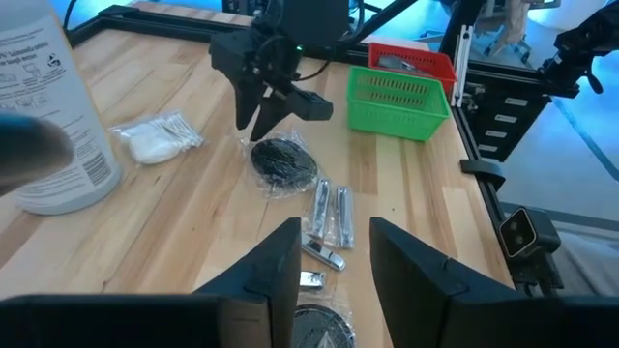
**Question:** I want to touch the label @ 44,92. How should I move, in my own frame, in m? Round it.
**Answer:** Left by 0.23 metres, up by 0.03 metres, forward by 0.17 metres

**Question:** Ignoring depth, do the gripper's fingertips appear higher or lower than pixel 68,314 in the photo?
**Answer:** Higher

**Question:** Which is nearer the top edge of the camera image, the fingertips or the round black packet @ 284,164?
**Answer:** The round black packet @ 284,164

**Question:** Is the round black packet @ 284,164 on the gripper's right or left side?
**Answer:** Left

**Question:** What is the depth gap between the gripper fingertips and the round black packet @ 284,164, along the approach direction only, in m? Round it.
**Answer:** ~0.30 metres

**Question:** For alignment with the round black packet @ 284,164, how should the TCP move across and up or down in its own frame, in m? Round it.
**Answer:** Left by 0.05 metres, down by 0.07 metres

